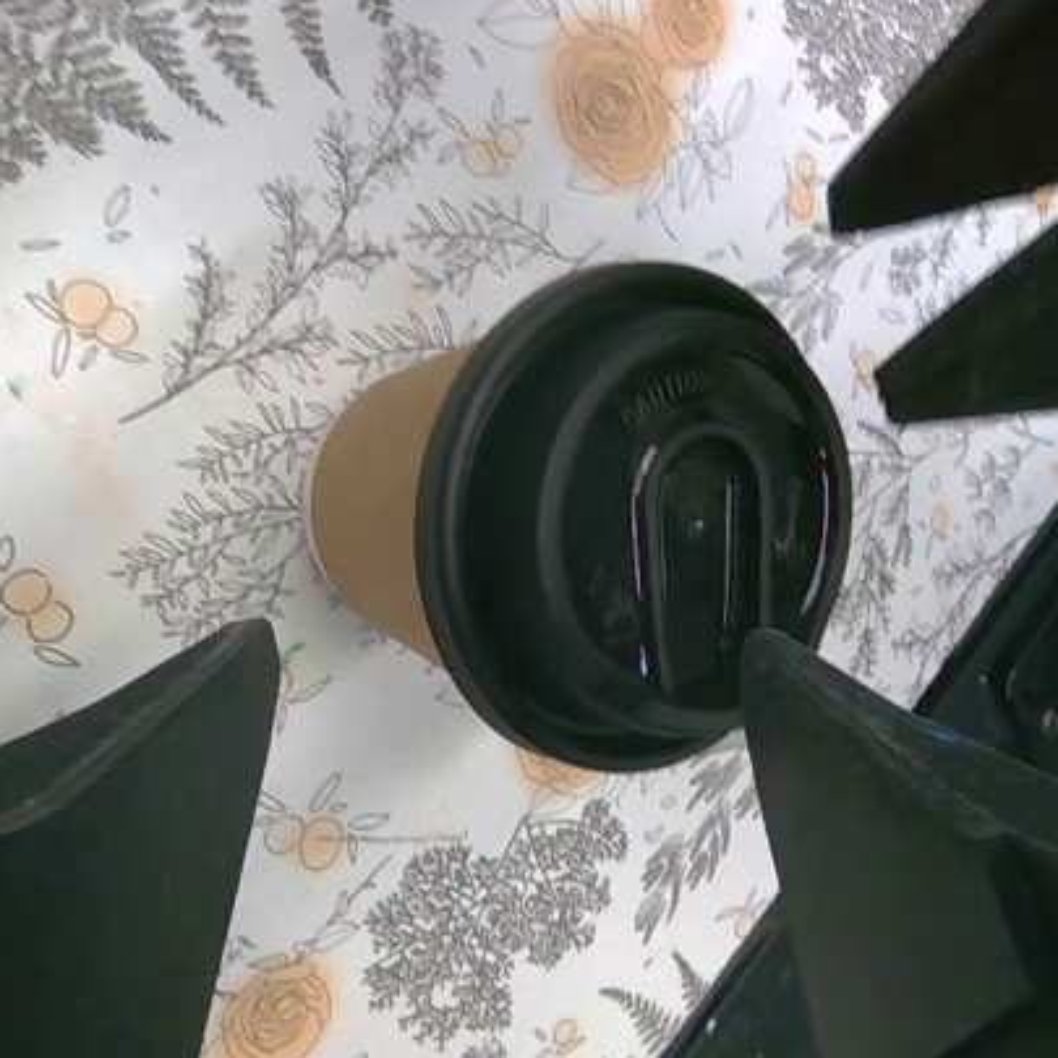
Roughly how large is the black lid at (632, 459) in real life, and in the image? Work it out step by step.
Actual size ≈ 8.5 cm
Edge pixels: (632, 265), (632, 769)
Size in the image = 769 - 265 = 504 px
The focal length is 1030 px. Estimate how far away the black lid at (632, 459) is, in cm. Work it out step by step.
Distance from the camera = focal length × actual size / size in the image = 1030 × 8.5 / 504 = 17.4 cm
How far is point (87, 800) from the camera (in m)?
0.085
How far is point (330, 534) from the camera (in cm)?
22.8
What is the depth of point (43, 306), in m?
0.208
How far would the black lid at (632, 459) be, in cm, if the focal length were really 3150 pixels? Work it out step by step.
Distance from the camera = focal length × actual size / size in the image = 3150 × 8.5 / 504 = 53.1 cm
